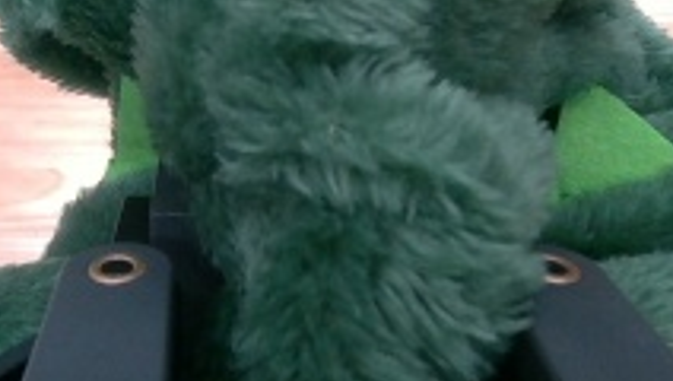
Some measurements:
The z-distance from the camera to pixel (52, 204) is 9.9 in.
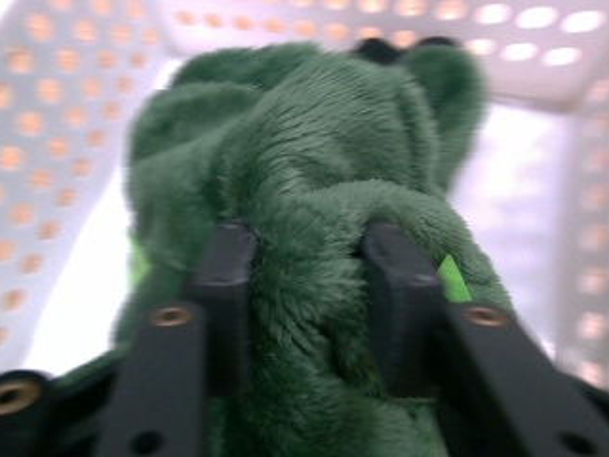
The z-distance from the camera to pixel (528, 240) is 6.4 in.
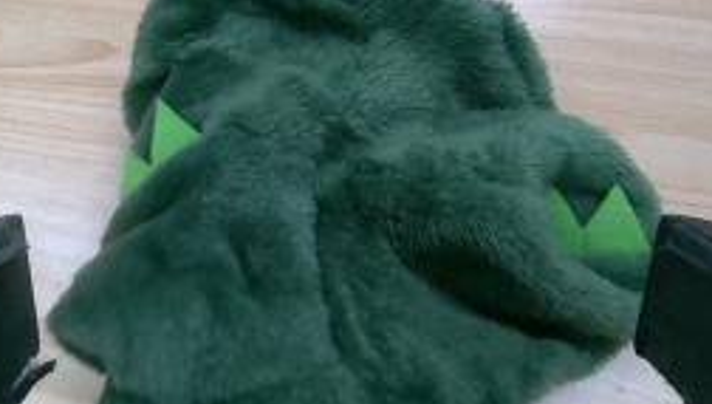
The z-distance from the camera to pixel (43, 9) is 9.0 in.
